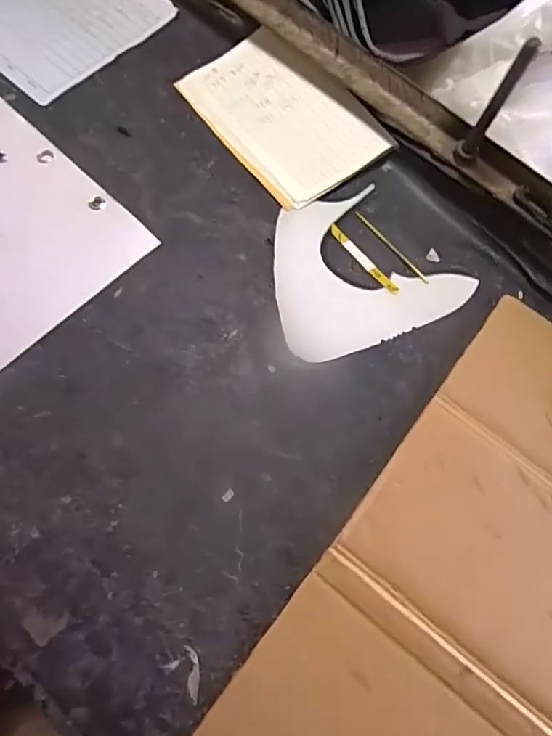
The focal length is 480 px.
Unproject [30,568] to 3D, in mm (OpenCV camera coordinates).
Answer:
(-185, 151, 365)

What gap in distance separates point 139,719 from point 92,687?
0.040 metres

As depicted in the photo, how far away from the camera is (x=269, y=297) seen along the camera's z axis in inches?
18.23

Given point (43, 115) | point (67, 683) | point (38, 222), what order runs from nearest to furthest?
1. point (67, 683)
2. point (38, 222)
3. point (43, 115)

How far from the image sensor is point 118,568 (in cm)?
36.8

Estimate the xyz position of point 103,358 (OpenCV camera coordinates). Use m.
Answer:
(-0.151, -0.008, 0.424)

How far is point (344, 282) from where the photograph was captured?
18.53 inches

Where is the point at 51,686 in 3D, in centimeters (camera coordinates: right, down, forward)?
(-15.9, 22.7, 34.5)

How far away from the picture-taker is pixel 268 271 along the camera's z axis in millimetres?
471

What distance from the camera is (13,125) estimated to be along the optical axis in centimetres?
50.3

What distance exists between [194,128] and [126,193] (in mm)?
112

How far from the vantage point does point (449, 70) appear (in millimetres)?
542

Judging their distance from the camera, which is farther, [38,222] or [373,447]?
[38,222]

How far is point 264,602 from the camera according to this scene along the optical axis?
368mm

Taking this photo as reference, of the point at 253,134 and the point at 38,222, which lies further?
the point at 253,134

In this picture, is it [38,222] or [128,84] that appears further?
[128,84]

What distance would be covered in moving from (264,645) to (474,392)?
10.70 inches

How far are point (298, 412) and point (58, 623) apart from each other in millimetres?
241

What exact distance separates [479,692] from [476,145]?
18.52 inches

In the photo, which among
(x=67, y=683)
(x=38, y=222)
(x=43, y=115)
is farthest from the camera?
(x=43, y=115)

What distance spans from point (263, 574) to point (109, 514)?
0.129m

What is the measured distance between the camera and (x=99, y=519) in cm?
37.8

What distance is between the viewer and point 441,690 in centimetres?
35.1
